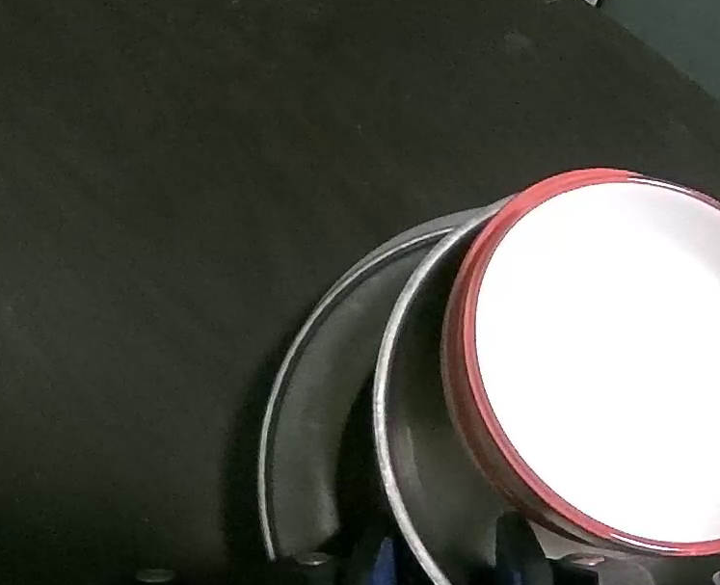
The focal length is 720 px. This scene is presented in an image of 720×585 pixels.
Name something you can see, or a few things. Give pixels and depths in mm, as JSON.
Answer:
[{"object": "dark bench", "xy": [57, 223], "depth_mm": 215}]

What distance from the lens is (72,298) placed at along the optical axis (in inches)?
7.95

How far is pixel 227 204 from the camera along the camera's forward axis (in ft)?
0.75

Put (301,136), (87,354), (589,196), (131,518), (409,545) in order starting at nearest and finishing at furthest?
(409,545) < (589,196) < (131,518) < (87,354) < (301,136)

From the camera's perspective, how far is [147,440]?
0.18 metres

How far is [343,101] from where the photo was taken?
0.26 meters

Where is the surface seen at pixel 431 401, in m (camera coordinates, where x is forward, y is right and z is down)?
(0.142, 0.014, 0.022)

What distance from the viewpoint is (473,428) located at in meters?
0.13

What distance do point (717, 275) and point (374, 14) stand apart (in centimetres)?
20.3

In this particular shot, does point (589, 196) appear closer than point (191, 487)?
Yes

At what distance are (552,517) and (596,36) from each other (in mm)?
265

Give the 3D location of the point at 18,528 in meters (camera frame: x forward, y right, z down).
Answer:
(0.164, -0.090, 0.058)

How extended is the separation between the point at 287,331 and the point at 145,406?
0.05m

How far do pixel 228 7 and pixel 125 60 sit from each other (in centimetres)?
5.3

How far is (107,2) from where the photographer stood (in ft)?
0.92

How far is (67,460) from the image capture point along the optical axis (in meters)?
0.18

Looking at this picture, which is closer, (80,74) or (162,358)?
(162,358)

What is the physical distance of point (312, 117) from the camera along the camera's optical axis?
25.5 cm
